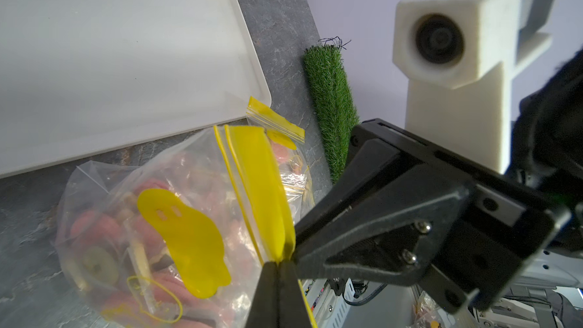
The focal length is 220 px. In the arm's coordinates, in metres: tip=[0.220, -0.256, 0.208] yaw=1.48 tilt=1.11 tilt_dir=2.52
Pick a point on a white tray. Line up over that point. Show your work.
White tray: at (106, 56)
Spot straight below the gripper: (133, 262)
Error right in the picture ≈ -0.071 m
Error up in the picture ≈ 0.187 m
Picture right, in the arm's axes = (cos(yaw), sin(yaw)) = (cos(1.48), sin(1.48)) = (0.091, 0.996)
Picture up, in the arm's axes = (-sin(yaw), cos(yaw)) = (-0.996, 0.091)
Move = error right × picture right + error up × picture up = -0.071 × (0.091, 0.996) + 0.187 × (-0.996, 0.091) = (-0.193, -0.054) m
Goal = tip + move = (0.220, -0.256) + (-0.193, -0.054) = (0.027, -0.310) m
Distance to move = √((-0.193)² + (-0.054)²) = 0.200 m
Already lined up (within 0.02 m)? 0.200 ≥ 0.02, so no
